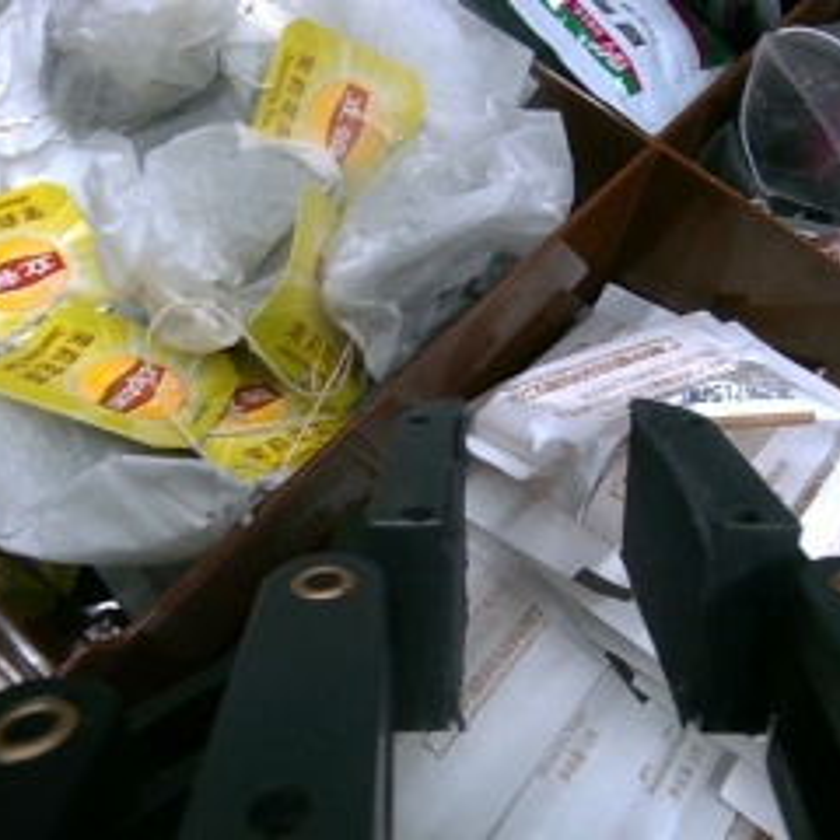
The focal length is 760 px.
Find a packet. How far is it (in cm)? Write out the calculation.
Pixel: (89, 369)
Edge pixels: (23, 343), (221, 411)
Size in the image = √((221 - 23)² + (411 - 343)²) = 209 px
True size ≈ 3.2 cm
Distance = focal length × true size / size in the image = 760 × 3.2 / 209 = 11.6 cm
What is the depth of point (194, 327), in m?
0.11
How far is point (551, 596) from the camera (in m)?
0.13
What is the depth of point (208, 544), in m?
0.10
